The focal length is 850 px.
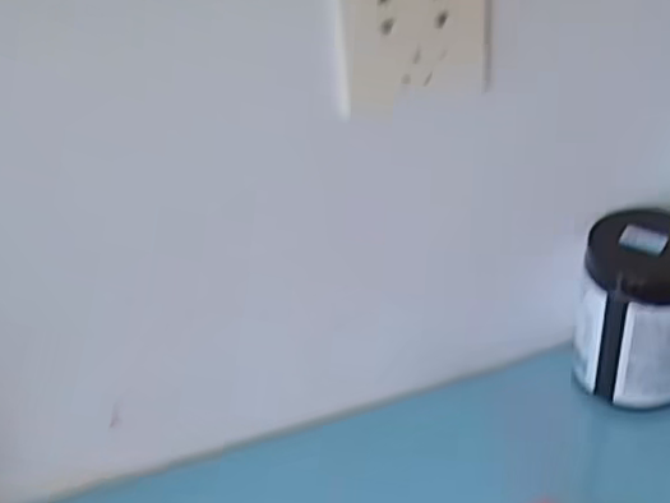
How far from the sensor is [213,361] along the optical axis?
60.6 centimetres

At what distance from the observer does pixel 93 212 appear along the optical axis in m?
0.55

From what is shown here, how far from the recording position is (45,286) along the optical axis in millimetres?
567

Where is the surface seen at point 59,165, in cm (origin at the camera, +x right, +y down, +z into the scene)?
(-15.0, -5.0, 53.0)

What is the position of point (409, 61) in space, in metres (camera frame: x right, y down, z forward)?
(0.043, -0.107, 0.481)

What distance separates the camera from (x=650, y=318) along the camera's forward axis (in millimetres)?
530

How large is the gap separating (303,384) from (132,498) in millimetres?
131

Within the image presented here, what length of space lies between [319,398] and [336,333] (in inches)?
2.01

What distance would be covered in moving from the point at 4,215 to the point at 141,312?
0.322 feet

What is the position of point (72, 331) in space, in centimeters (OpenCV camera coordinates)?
(-15.6, 4.9, 58.2)

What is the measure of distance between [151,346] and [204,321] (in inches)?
1.44

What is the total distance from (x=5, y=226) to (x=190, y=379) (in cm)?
14.9

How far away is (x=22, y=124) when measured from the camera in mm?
512

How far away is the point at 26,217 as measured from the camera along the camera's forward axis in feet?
1.79

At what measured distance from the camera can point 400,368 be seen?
622 mm

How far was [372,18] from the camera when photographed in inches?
17.98

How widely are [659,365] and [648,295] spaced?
0.06m

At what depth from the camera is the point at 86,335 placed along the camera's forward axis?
22.99 inches
